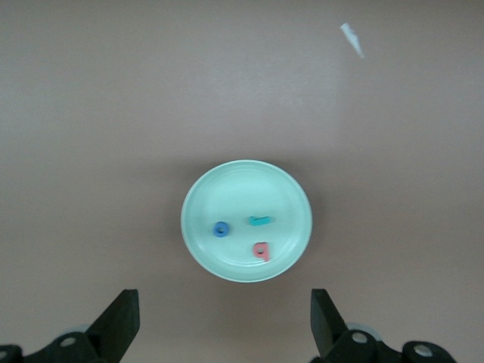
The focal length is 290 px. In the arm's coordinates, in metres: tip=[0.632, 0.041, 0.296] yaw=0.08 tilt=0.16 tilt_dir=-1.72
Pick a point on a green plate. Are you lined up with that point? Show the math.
Green plate: at (192, 197)
Going straight down, the gripper lands at: (244, 178)
Gap right in the image ≈ -0.078 m
Gap up in the image ≈ -0.024 m
Image right, in the arm's axes = (cos(yaw), sin(yaw)) = (cos(0.08), sin(0.08)) = (0.997, 0.080)
Image up, in the arm's axes = (-sin(yaw), cos(yaw)) = (-0.080, 0.997)
Move = gap right × image right + gap up × image up = -0.078 × (0.997, 0.080) + (-0.024) × (-0.080, 0.997) = (-0.076, -0.030) m
Goal = tip + move = (0.632, 0.041) + (-0.076, -0.030) = (0.556, 0.011) m
Length of the move = √((-0.076)² + (-0.030)²) = 0.082 m
Lined up (within 0.02 m)? 0.082 ≥ 0.02, so no
